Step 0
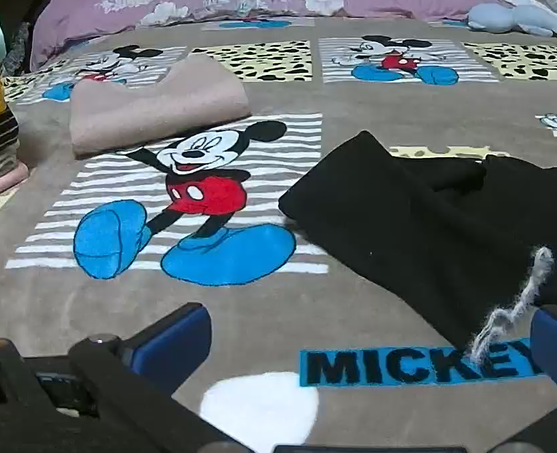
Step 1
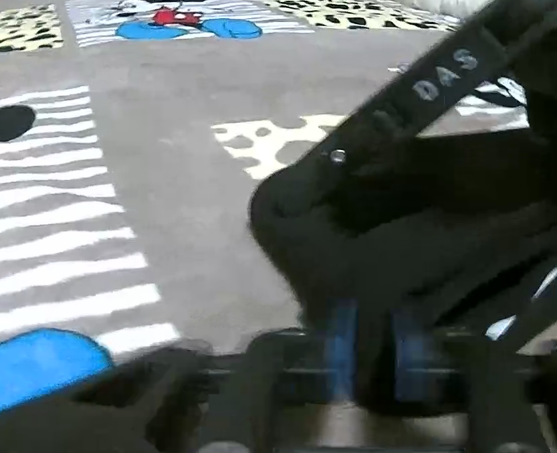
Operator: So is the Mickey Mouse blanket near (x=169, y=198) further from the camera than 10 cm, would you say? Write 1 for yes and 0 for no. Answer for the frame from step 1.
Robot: 1
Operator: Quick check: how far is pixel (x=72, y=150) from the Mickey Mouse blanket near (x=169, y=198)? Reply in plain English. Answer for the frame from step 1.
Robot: Best guess: 8.4 cm.
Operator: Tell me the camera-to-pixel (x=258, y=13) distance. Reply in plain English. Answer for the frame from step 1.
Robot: Close to 67.3 cm.
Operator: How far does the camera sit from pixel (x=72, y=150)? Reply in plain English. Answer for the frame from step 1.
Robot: Estimated at 28.8 cm.
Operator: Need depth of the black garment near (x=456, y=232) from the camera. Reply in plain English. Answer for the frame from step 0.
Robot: That's 36.1 cm.
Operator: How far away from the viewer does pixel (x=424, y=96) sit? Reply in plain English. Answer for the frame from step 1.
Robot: Somewhere near 14.2 cm.
